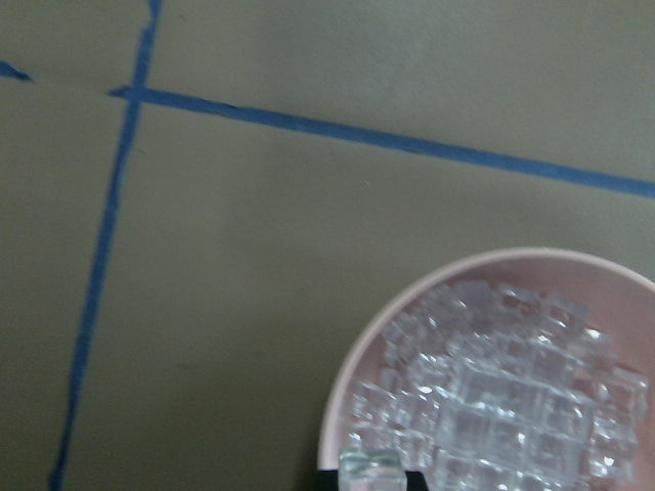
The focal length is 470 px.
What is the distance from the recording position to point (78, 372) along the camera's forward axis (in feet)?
1.031

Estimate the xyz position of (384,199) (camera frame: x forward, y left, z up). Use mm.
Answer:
(319, -37, 30)

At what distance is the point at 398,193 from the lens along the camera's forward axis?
12.55 inches

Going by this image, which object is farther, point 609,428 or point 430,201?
point 430,201

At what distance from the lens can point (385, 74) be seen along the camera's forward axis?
32.3 cm

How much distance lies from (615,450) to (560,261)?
124mm

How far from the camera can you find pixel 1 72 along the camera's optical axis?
32.6 centimetres

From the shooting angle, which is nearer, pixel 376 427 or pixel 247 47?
pixel 376 427

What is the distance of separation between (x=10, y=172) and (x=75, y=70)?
3.26 inches

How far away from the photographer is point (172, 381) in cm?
31.3

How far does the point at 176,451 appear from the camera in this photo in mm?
310

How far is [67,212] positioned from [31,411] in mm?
135

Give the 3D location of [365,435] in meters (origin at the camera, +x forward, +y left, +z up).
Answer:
(0.265, -0.021, -0.107)

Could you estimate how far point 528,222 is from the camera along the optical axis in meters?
0.317

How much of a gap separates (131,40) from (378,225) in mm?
212

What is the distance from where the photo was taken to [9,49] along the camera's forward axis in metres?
0.326

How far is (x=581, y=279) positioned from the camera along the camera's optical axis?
9.43 inches

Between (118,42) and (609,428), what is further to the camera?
(118,42)

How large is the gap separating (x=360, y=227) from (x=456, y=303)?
0.285ft

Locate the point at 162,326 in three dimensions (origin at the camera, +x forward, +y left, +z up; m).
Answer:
(0.315, 0.111, -0.055)

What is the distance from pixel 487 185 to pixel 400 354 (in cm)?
13.2
